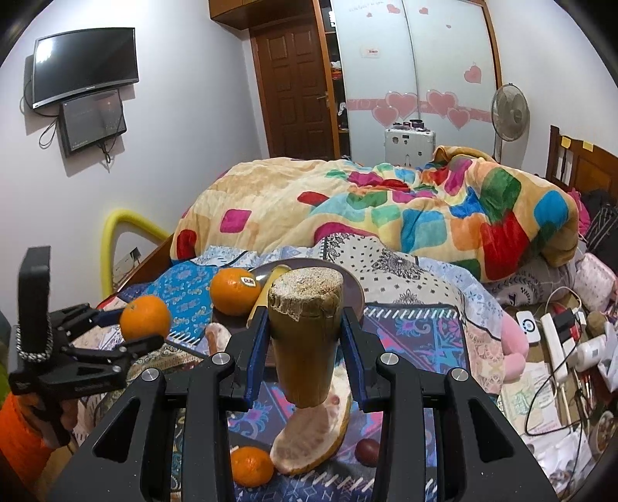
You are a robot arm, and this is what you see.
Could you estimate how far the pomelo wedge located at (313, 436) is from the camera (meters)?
Estimated at 0.151 m.
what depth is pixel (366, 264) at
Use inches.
Approximately 16.4 in.
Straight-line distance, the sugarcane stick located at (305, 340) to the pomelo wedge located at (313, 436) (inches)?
My estimate is 4.5 in.
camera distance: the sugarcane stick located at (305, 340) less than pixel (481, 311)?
Yes.
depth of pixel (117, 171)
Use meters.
Roughly 0.993 m.
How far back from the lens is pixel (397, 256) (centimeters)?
38.0 cm.
